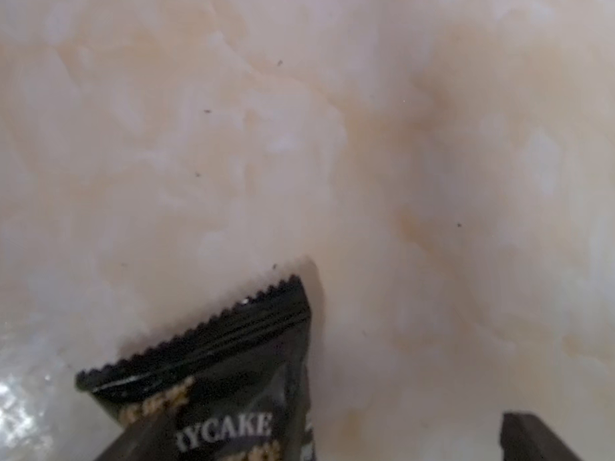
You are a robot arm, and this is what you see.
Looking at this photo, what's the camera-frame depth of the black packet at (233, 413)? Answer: 105 mm
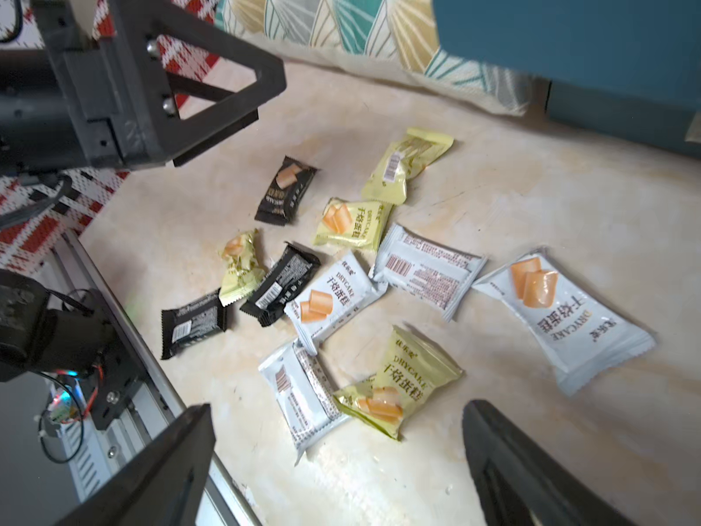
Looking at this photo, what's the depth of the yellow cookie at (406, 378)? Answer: 201 mm
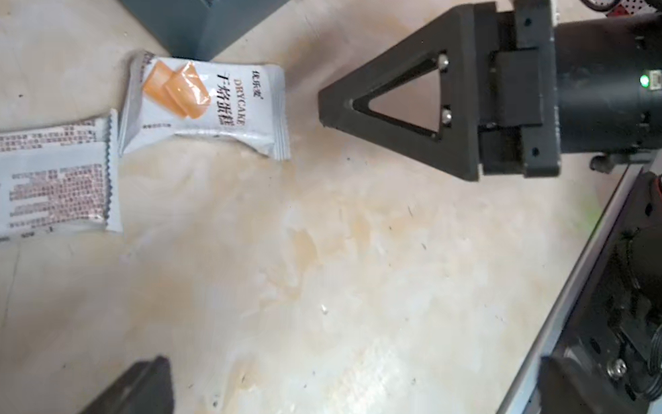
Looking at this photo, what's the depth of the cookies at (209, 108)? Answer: 231 mm
